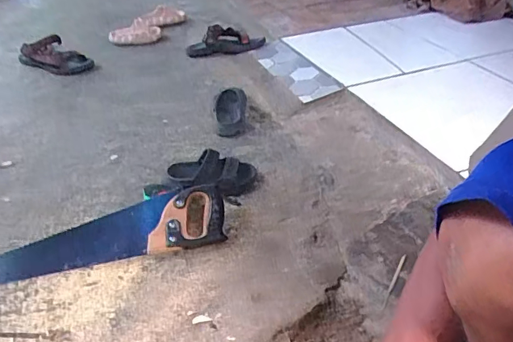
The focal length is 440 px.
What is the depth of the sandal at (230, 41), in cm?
143.9
